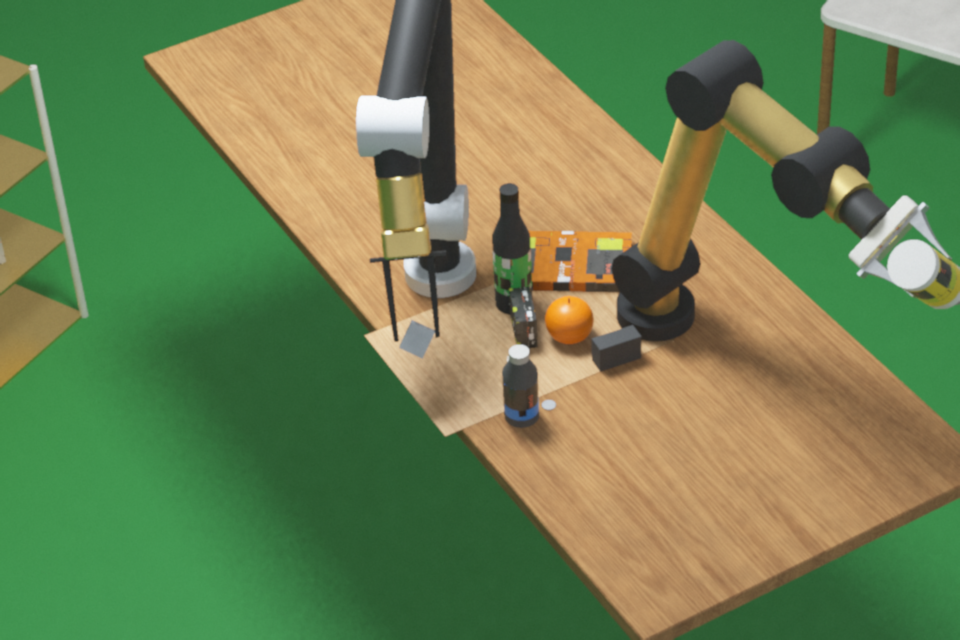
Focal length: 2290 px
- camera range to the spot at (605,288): 3.7 m
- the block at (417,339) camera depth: 3.4 m
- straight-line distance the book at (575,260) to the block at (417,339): 0.4 m
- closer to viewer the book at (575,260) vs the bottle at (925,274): The bottle
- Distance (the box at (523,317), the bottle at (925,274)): 0.8 m
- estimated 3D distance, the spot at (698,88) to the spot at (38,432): 2.1 m
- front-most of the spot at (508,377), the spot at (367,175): The spot at (508,377)
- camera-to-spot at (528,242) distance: 3.6 m
